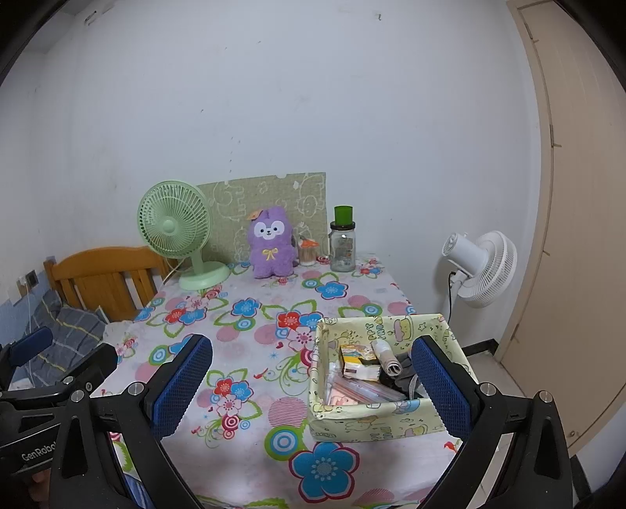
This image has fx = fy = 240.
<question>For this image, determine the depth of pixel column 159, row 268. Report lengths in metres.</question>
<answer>0.765 metres</answer>
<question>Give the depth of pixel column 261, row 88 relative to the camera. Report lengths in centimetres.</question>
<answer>58.8 centimetres</answer>
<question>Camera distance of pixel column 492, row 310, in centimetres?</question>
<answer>101.6 centimetres</answer>
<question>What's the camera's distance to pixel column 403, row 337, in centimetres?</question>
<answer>34.1 centimetres</answer>
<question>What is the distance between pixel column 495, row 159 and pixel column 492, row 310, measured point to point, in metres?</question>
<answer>0.779 metres</answer>
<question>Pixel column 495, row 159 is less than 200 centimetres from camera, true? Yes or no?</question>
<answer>yes</answer>
